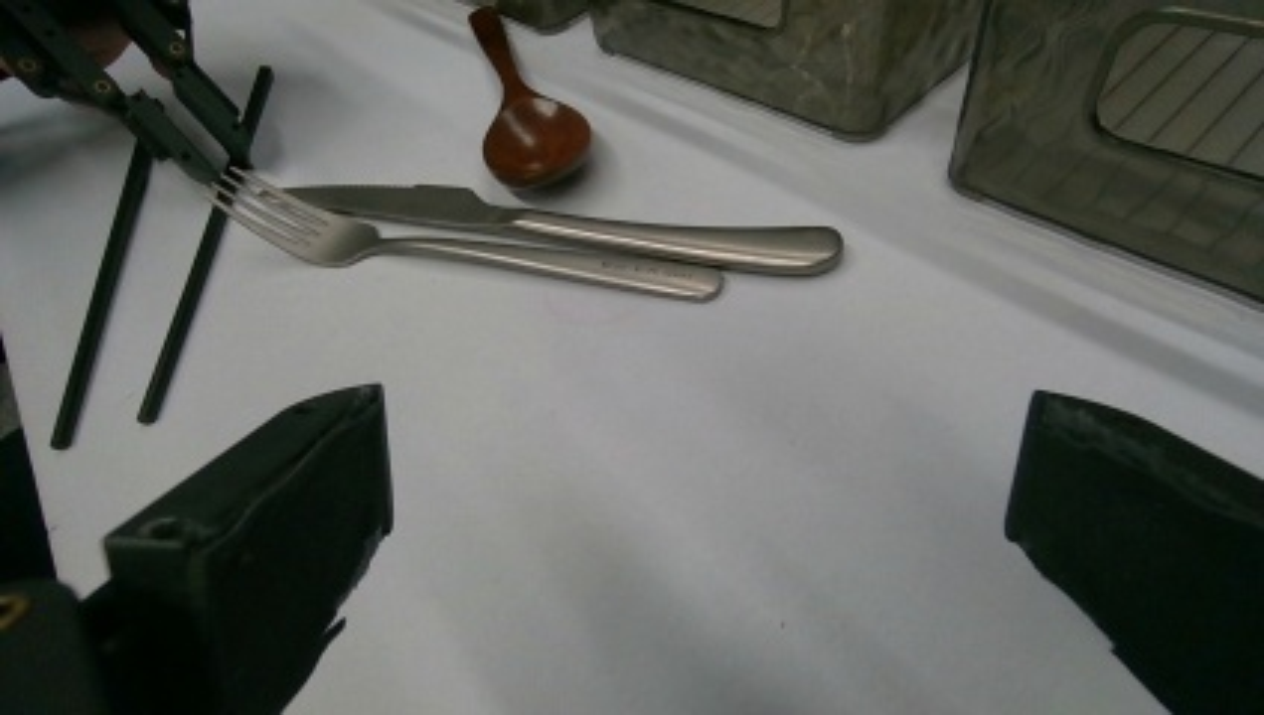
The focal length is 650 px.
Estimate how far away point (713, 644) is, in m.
0.135
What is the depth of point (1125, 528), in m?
0.068
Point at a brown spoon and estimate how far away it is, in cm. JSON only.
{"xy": [538, 138], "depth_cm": 23.2}
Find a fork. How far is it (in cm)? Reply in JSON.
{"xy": [323, 236], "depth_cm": 24.6}
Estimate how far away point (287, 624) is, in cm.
6.3
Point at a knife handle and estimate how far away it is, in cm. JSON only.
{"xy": [797, 248], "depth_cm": 19.3}
